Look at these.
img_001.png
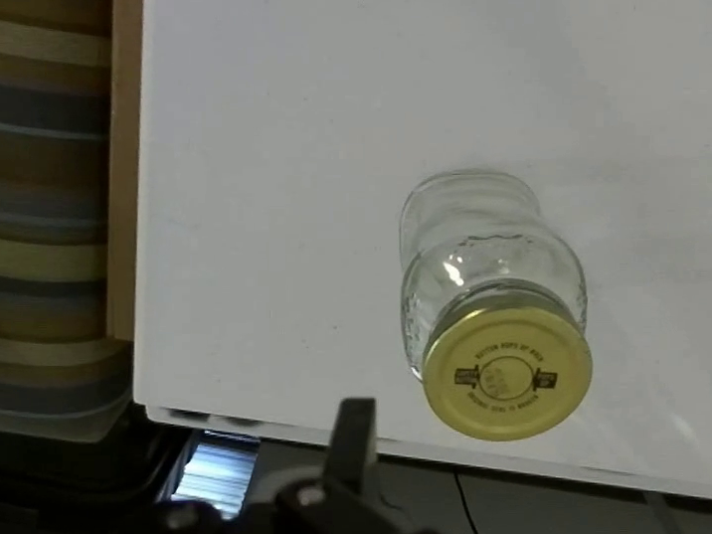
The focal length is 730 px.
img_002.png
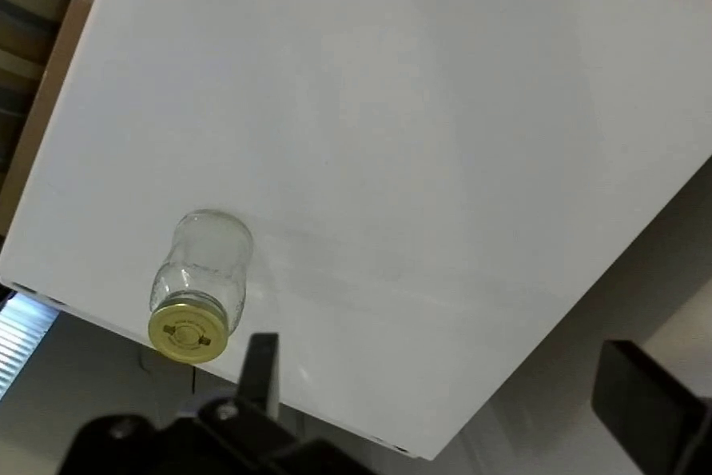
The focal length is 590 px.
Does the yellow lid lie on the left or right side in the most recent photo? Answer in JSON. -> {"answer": "left"}
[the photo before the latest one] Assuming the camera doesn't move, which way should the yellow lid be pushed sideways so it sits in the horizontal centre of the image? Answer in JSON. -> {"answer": "left"}
